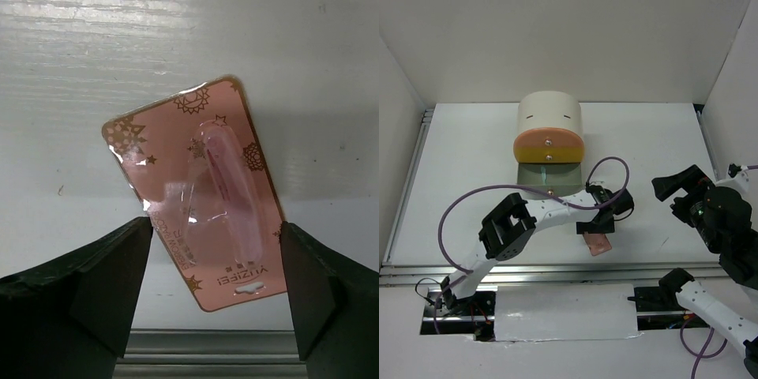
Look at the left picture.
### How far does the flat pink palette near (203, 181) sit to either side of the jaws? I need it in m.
left: 0.006 m

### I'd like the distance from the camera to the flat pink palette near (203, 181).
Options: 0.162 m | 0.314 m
0.162 m

